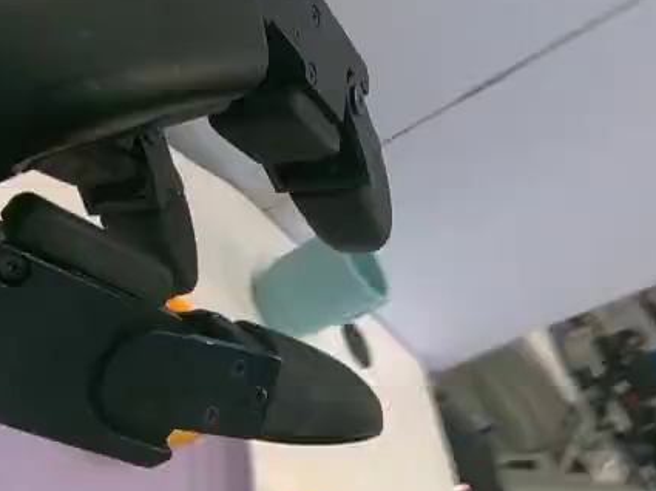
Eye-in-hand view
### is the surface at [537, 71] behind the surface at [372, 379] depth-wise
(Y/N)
N

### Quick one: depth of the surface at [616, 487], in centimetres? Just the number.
217.0

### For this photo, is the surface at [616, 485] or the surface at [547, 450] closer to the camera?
surface at [616, 485]

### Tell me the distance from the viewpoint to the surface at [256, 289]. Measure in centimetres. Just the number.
57.0

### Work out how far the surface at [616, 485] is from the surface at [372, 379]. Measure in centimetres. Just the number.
186.0

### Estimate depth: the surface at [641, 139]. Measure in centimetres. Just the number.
61.7

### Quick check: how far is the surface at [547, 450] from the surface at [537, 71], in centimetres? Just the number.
236.8

